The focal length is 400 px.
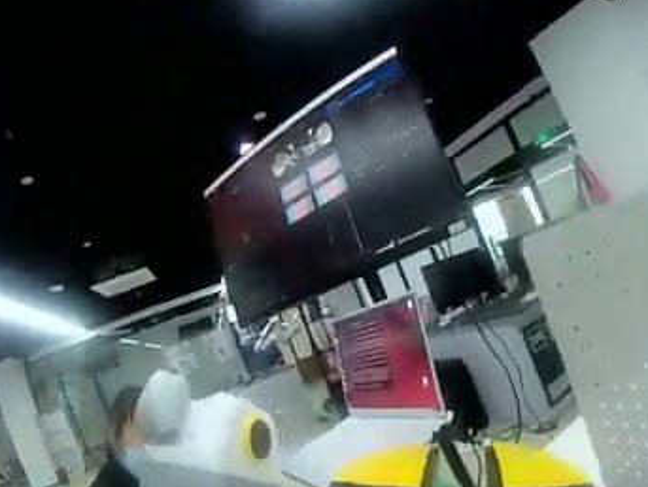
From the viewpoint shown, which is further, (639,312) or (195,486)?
(639,312)

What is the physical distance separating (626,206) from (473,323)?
7.759ft

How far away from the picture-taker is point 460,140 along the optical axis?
4.479 m

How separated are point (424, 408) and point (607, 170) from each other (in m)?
2.489

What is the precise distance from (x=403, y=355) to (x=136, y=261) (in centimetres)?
566.3

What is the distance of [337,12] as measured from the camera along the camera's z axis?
2217mm

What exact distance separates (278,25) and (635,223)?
7.934ft

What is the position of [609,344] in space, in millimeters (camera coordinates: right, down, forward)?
(283, 105, 320)

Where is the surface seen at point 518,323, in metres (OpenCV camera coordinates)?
(1.175, 0.501, 2.205)

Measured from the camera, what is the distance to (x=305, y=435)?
4.105 m

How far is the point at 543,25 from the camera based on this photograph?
244.4cm

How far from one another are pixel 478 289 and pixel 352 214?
2.545 metres

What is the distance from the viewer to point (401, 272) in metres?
6.046

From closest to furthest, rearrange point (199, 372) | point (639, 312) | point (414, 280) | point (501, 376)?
point (639, 312) < point (501, 376) < point (414, 280) < point (199, 372)

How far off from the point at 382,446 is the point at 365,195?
0.464m

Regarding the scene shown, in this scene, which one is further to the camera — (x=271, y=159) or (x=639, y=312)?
(x=271, y=159)

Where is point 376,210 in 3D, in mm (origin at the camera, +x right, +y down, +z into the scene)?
(91, -57, 688)

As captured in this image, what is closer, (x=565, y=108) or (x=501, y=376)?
(x=501, y=376)

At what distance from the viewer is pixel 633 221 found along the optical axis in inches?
10.60

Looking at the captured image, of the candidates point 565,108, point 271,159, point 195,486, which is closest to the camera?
point 195,486

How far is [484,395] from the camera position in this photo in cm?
241.8

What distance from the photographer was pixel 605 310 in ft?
1.044

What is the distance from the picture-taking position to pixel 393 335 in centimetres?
77.2
